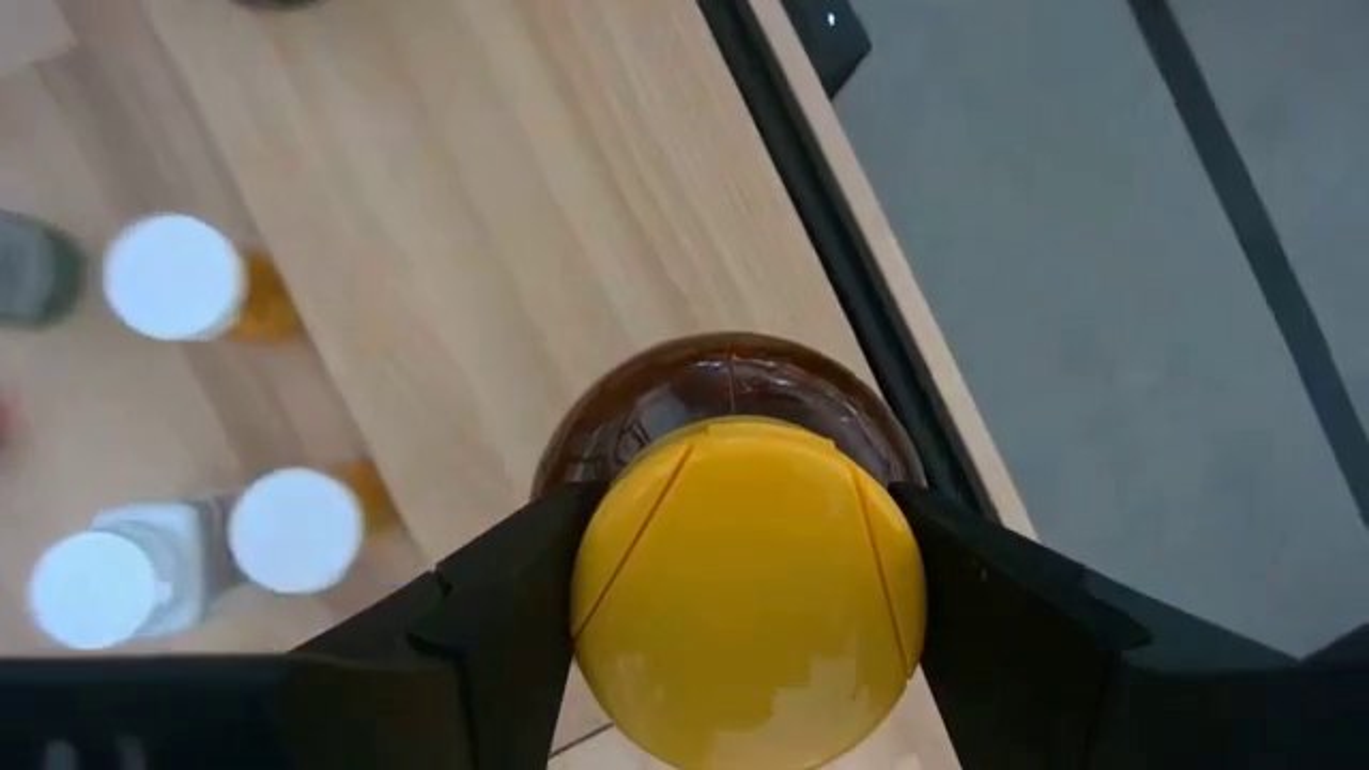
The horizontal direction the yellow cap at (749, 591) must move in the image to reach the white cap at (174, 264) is left.
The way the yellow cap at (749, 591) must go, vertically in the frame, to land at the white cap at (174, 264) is up.
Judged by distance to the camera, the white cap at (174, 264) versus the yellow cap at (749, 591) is farther.
